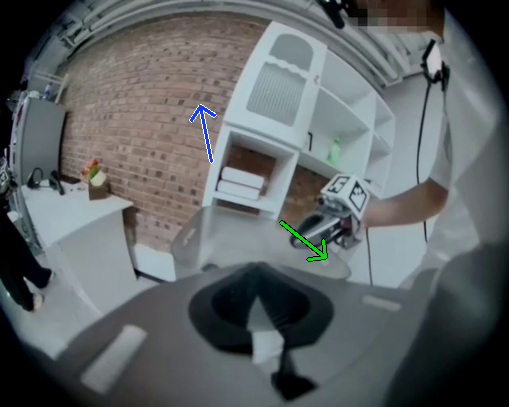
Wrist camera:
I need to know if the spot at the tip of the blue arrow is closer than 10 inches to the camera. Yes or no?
No
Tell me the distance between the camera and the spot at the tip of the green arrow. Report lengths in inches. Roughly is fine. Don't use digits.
Twelve inches
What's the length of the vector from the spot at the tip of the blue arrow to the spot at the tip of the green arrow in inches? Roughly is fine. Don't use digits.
Thirty-eight inches
